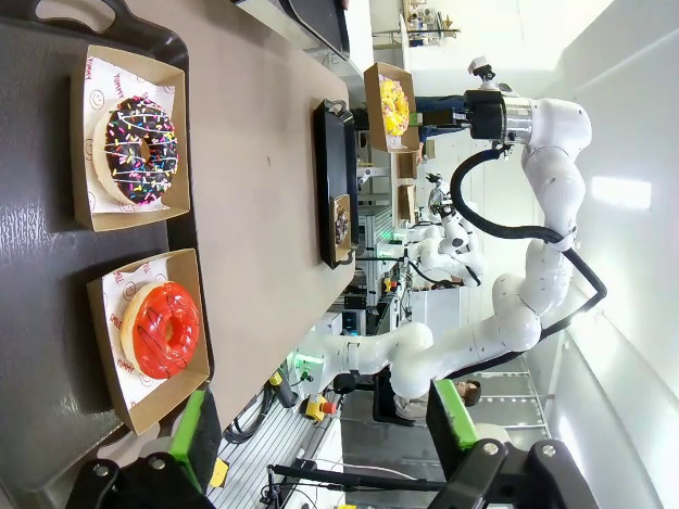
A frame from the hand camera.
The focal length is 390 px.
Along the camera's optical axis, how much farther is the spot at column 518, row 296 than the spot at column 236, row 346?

12.5 inches

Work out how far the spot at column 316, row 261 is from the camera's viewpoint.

35.0 inches

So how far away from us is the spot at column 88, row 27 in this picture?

9.8 inches

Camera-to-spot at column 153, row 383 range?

13.6 inches

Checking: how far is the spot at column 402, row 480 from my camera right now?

33.6 inches

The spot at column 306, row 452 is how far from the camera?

46.0 inches

